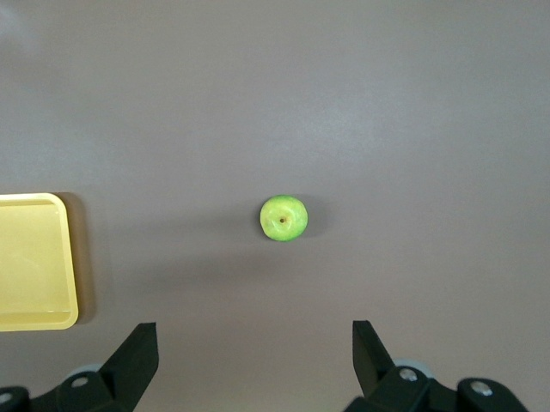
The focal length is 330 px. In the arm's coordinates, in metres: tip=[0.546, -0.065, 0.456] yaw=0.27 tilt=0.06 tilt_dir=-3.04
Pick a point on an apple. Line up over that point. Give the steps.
Apple: pixel (284, 215)
Spot straight below the gripper: (281, 217)
Gap right in the image ≈ 0.004 m
Gap up in the image ≈ 0.005 m
Image right, in the arm's axes = (cos(yaw), sin(yaw)) = (cos(0.27), sin(0.27)) = (0.964, 0.267)
Image up, in the arm's axes = (-sin(yaw), cos(yaw)) = (-0.267, 0.964)
Move = gap right · image right + gap up · image up = 0.004 · (0.964, 0.267) + 0.005 · (-0.267, 0.964) = (0.003, 0.006) m
Target = tip + move = (0.546, -0.065) + (0.003, 0.006) = (0.549, -0.059) m
Distance to move = √(0.003² + 0.006²) = 0.007 m
Lined up to begin with (within 0.02 m)? 0.007 < 0.02, so yes
